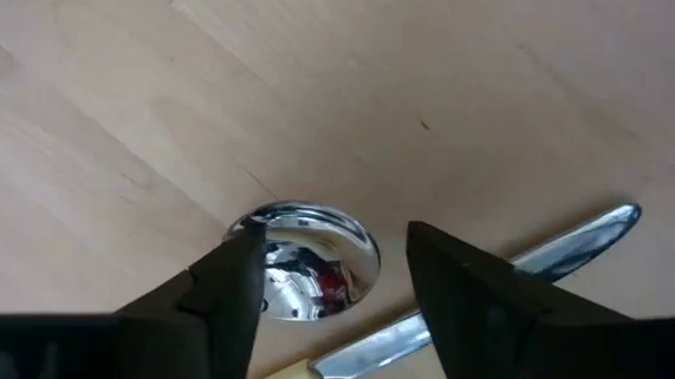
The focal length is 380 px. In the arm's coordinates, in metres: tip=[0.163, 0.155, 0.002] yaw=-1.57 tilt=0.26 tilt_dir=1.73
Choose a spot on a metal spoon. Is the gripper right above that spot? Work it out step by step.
Metal spoon: pixel (306, 256)
Spot straight below the gripper: (336, 234)
Gap right in the image ≈ -0.009 m
Gap up in the image ≈ -0.008 m
Image right, in the arm's axes = (cos(yaw), sin(yaw)) = (cos(-1.57), sin(-1.57)) = (0.001, -1.000)
Image up, in the arm's axes = (-sin(yaw), cos(yaw)) = (1.000, 0.001)
Move = gap right * image right + gap up * image up = -0.009 * (0.001, -1.000) + (-0.008) * (1.000, 0.001) = (-0.008, 0.009) m
Goal = tip + move = (0.163, 0.155) + (-0.008, 0.009) = (0.155, 0.164) m
Length of the move = sqrt((-0.008)^2 + 0.009^2) = 0.012 m
Lined up (within 0.02 m)? 0.012 < 0.02, so yes
